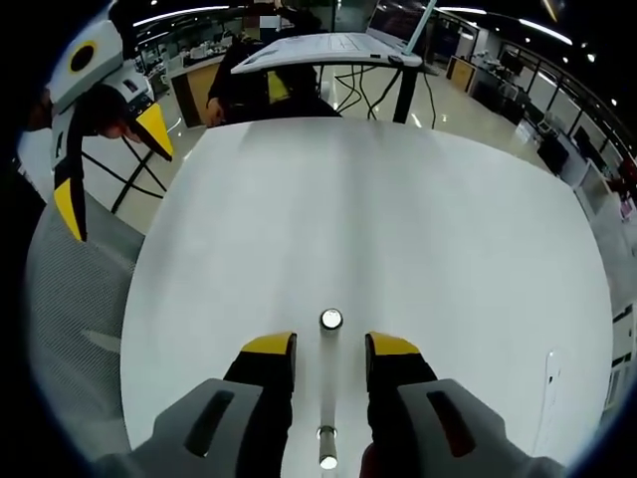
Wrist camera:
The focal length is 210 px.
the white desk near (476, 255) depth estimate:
211 millimetres.
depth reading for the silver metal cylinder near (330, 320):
124 millimetres.
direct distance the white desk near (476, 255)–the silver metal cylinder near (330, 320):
203 millimetres.
